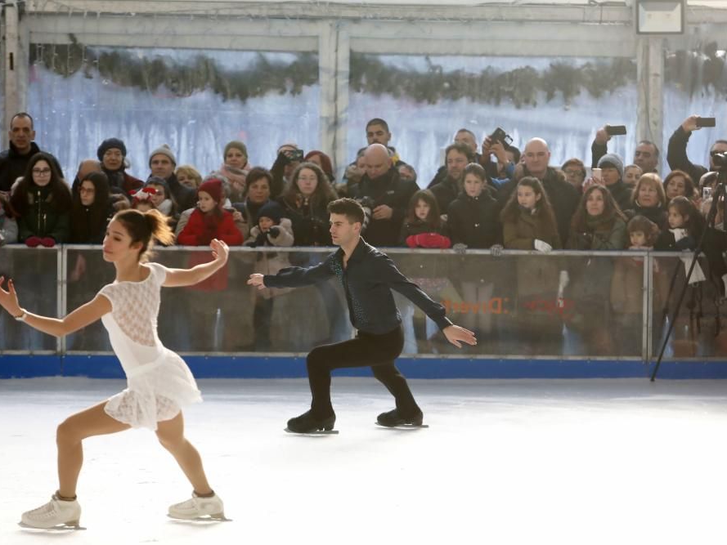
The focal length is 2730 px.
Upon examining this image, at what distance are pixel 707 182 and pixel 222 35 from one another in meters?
6.15

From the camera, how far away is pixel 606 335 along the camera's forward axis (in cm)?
1921

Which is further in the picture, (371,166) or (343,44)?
(343,44)

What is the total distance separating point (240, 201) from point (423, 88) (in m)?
4.73

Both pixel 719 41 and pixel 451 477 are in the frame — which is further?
pixel 719 41

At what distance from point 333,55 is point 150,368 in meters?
16.2

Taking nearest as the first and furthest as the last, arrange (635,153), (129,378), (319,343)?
(129,378) → (319,343) → (635,153)

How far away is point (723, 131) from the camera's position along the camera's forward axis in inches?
966

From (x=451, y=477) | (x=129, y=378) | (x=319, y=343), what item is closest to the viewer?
(x=129, y=378)

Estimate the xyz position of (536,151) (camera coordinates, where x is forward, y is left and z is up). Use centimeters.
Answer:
(2018, -128, 90)

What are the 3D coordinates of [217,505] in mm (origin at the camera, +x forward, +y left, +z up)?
(8932, 477, -763)

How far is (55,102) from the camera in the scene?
24640 millimetres

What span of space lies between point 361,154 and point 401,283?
7.05m

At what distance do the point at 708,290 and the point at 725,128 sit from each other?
5619 millimetres

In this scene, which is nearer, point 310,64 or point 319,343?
point 319,343

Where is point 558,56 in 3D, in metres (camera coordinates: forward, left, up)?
(24.93, -1.78, 1.97)

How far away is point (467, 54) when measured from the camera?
81.9ft

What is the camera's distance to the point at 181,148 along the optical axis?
80.5 feet

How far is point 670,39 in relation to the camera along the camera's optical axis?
81.0 feet

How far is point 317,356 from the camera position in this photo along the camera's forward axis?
13673mm

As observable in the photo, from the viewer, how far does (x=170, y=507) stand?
29.5 feet

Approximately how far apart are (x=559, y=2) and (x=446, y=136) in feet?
5.36

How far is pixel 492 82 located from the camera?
24900 millimetres
